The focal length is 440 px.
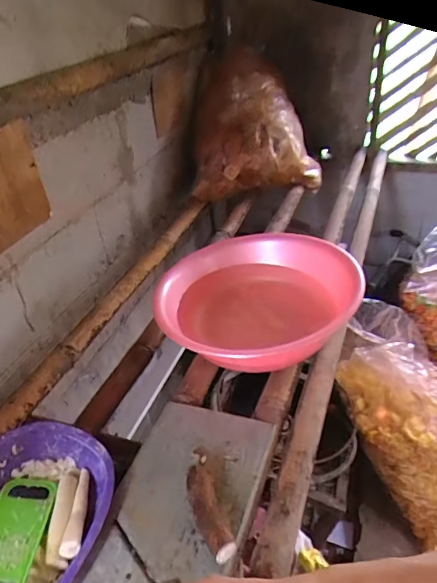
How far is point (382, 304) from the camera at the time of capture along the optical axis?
129.9 centimetres

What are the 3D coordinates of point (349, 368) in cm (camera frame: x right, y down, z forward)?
(43.5, 25.8, 147.9)

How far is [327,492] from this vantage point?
126.2 centimetres

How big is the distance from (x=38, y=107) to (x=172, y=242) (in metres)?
0.532

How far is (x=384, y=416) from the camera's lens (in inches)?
54.80

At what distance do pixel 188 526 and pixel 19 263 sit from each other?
25.37 inches

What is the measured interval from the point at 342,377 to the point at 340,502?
0.378 meters

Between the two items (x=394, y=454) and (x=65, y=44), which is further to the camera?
(x=394, y=454)

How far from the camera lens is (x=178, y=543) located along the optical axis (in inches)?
23.61

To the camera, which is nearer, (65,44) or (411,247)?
(65,44)

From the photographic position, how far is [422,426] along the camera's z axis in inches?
51.01

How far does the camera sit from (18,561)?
583 mm

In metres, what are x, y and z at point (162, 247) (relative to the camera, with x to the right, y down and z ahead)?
(-0.163, -0.129, 1.292)

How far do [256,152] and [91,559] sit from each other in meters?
1.185

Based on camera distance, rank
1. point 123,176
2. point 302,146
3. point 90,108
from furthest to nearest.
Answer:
point 302,146, point 123,176, point 90,108

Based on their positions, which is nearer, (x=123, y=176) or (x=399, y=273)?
(x=123, y=176)

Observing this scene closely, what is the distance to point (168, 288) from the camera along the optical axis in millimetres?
867

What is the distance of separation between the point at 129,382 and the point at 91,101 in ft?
2.234

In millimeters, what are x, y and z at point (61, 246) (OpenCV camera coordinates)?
(-381, -110, 1077)

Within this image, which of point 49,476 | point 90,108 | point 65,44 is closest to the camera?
point 49,476

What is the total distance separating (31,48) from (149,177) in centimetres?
56.0

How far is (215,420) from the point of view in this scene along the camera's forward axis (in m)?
0.752

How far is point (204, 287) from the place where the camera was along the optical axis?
3.353 feet
